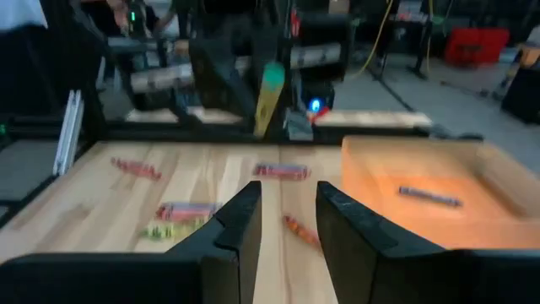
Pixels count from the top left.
the crayon end-on at (303, 230) side relative to gripper (left/right): Right.
fingertip plane to the crayon end-on at (303, 230): 0.209 meters.
